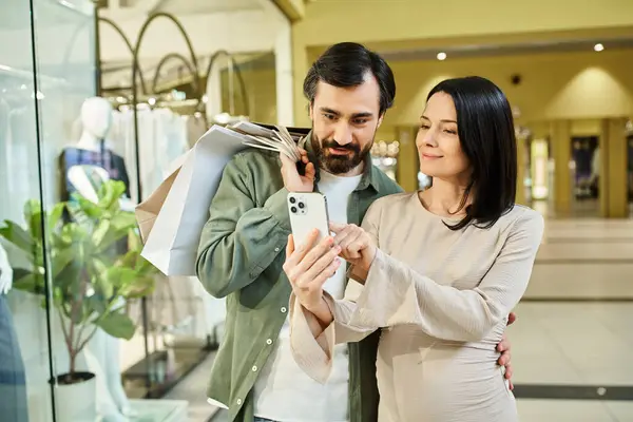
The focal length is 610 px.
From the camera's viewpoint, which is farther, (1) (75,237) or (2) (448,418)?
(1) (75,237)

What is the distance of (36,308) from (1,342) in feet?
0.93

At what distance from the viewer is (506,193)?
113cm

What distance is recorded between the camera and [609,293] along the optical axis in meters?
6.62

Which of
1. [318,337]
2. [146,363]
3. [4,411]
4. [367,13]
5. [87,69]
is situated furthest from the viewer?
[367,13]

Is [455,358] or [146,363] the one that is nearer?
[455,358]

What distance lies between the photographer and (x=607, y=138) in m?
16.4

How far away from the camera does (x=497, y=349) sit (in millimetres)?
1135

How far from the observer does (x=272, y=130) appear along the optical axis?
4.21ft

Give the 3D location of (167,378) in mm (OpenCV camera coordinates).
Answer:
(-1034, 1158, 4195)

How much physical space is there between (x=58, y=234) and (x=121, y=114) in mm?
1479

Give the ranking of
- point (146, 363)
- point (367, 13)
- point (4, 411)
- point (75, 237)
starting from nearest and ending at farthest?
point (4, 411), point (75, 237), point (146, 363), point (367, 13)

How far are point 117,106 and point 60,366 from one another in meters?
1.74

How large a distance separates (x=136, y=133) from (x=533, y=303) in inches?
176

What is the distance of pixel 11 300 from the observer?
7.52 ft

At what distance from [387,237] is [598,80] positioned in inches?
473

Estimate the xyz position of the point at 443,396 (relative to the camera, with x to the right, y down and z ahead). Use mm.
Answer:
(228, 332, 1085)

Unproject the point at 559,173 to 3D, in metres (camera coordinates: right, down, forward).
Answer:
(7.64, -1.18, 19.03)

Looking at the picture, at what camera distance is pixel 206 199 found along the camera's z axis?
1.29 meters

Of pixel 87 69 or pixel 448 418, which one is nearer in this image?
pixel 448 418

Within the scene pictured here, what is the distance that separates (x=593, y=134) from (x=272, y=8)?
21246mm

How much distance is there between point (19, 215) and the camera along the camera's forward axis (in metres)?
2.33

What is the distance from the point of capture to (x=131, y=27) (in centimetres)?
457
